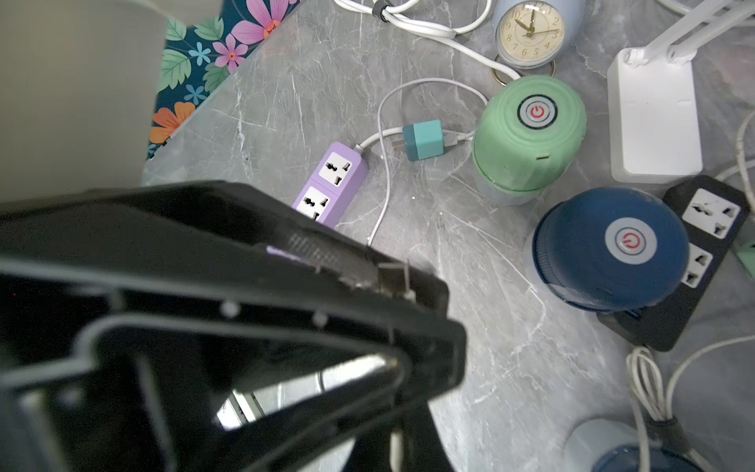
What left/right and up/down correction puts the round alarm clock dead ahead of the jaws in centimetres? Round it.
14 cm right and 14 cm up to line up with the round alarm clock.
How far apart are the fingertips and the purple power strip near (330, 184) in centimetres? Round it.
Approximately 26 cm.
Checking alignment with the black power strip near (703, 254): does the arm go left or right?
Going by the photo, right.
